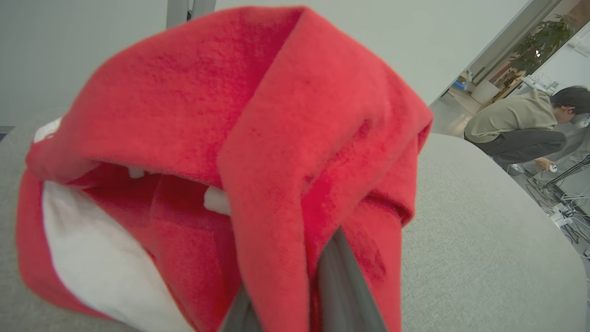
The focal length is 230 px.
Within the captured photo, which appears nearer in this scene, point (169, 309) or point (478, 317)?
point (169, 309)

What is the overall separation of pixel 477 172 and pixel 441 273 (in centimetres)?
35.3

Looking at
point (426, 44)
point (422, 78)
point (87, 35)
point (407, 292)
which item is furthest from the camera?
point (422, 78)

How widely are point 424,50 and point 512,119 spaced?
4.038ft

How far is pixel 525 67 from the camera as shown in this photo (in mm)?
2951

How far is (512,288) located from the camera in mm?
270

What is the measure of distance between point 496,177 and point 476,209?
23.0 centimetres

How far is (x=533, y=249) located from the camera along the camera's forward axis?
0.36m

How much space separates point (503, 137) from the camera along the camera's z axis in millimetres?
1442

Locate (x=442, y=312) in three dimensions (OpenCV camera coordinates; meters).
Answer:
(0.134, 0.134, 0.200)

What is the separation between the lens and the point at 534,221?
1.470ft

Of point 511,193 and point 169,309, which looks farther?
point 511,193

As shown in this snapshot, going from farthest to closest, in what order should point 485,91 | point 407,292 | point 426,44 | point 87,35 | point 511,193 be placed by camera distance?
1. point 485,91
2. point 426,44
3. point 511,193
4. point 87,35
5. point 407,292

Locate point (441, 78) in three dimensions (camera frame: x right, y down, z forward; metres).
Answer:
(0.571, -0.340, 0.869)

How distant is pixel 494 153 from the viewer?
148.4 centimetres

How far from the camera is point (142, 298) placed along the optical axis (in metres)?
0.10

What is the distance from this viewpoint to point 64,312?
112 mm

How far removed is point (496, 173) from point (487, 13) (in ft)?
1.79

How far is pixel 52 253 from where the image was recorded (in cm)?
9.3

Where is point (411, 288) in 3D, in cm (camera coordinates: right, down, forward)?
(10.6, 11.2, 20.3)

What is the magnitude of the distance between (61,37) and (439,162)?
69.6 centimetres

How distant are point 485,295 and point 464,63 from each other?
91.8 centimetres

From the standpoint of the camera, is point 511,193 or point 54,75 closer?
point 54,75
